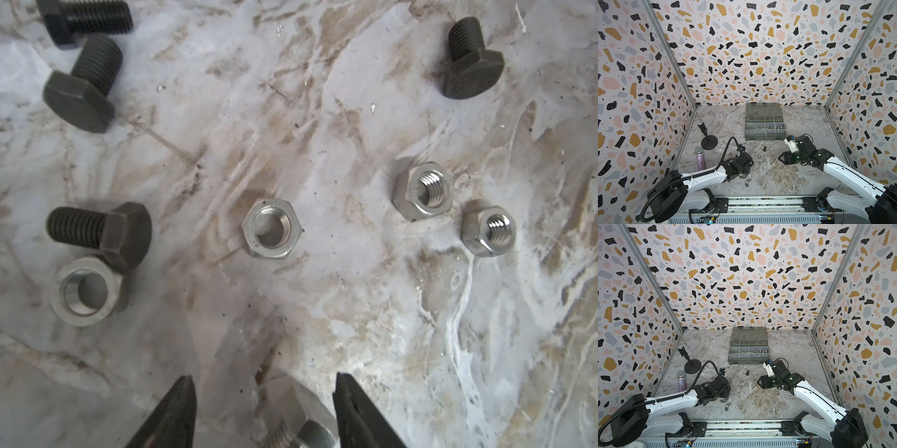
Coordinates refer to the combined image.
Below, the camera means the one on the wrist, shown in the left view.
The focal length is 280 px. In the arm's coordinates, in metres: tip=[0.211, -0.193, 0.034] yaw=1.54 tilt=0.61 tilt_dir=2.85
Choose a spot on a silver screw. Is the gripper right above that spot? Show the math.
Silver screw: at (304, 443)
Spot straight below the gripper: (257, 363)
Gap right in the picture ≈ 0.015 m
Gap up in the picture ≈ -0.021 m
Picture right, in the arm's axes = (cos(yaw), sin(yaw)) = (cos(1.54), sin(1.54)) = (0.031, 1.000)
Picture up, in the arm's axes = (-sin(yaw), cos(yaw)) = (-1.000, 0.031)
Move = gap right × picture right + gap up × picture up = 0.015 × (0.031, 1.000) + (-0.021) × (-1.000, 0.031) = (0.021, 0.014) m
Goal = tip + move = (0.211, -0.193) + (0.021, 0.014) = (0.232, -0.179) m
Distance to move = √(0.021² + 0.014²) = 0.025 m
Lined up (within 0.02 m)? 0.025 ≥ 0.02, so no
